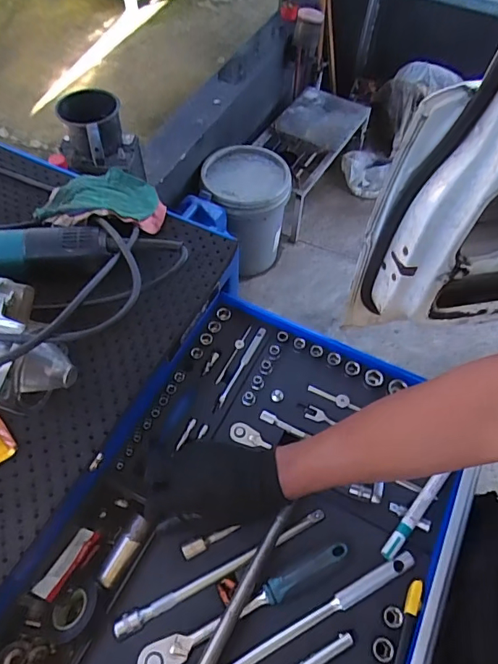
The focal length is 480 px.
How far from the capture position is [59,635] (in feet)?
1.549

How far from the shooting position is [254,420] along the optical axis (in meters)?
0.610

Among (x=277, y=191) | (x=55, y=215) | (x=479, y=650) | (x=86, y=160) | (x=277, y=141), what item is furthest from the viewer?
(x=277, y=141)

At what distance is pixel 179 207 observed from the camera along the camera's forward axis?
1522 millimetres

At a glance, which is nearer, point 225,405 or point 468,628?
point 468,628

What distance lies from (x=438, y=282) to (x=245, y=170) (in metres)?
0.998

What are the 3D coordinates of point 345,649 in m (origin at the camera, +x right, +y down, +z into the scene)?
(0.097, 0.319, 0.479)

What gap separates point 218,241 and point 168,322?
143 mm

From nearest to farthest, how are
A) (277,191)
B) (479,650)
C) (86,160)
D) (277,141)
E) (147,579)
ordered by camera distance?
1. (479,650)
2. (147,579)
3. (86,160)
4. (277,191)
5. (277,141)

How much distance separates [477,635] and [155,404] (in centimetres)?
41.8

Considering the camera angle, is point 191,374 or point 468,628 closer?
point 468,628

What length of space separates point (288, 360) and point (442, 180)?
30.0cm

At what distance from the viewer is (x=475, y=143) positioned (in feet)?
1.757

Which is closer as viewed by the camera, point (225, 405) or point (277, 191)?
point (225, 405)

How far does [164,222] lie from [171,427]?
0.279m

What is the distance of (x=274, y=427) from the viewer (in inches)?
23.91

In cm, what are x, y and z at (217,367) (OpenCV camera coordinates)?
(-4.3, 4.9, 64.9)

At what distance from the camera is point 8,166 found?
2.340ft

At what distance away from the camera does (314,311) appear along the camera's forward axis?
5.993 feet

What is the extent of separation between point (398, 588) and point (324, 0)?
2.021 meters

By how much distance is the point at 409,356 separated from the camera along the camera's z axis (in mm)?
1692

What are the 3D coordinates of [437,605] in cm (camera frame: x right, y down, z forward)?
(19.4, 28.1, 48.9)

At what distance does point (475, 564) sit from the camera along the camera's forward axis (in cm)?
49.7
